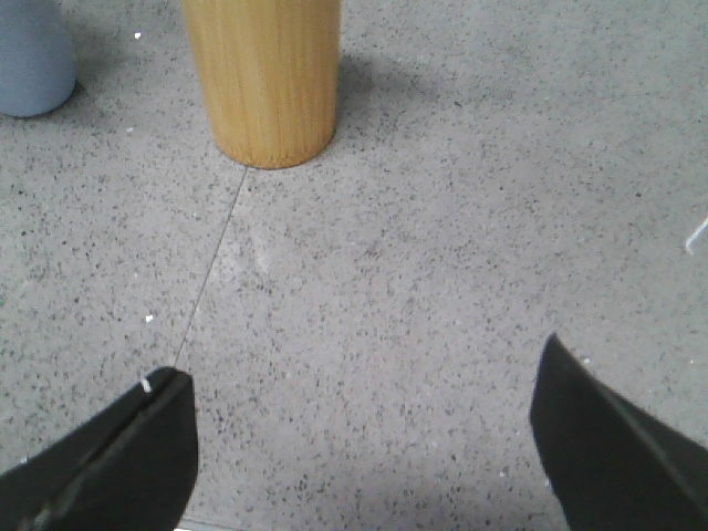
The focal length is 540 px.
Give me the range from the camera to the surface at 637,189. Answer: 33.6 cm.
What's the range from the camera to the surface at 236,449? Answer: 24.5 cm.
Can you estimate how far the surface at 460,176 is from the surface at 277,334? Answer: 15.1 cm.
